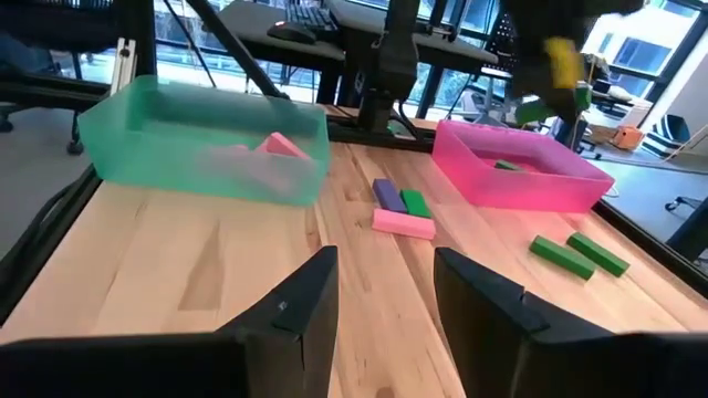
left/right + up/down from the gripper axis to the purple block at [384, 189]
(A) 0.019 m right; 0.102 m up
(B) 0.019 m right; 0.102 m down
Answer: (B)
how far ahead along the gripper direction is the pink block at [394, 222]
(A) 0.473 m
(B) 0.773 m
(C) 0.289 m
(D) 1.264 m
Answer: (C)
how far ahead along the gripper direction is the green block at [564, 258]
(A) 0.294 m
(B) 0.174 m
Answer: (A)
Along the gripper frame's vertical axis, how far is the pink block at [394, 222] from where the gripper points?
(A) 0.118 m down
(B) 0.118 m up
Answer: (A)
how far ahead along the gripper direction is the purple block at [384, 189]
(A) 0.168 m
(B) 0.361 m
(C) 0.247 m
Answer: (B)
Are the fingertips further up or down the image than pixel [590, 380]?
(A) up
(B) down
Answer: (A)
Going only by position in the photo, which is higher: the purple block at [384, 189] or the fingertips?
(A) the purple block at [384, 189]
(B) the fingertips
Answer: (A)
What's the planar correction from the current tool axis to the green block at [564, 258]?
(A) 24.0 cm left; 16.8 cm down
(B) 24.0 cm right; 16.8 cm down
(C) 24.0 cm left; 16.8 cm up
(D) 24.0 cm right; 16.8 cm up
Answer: (B)
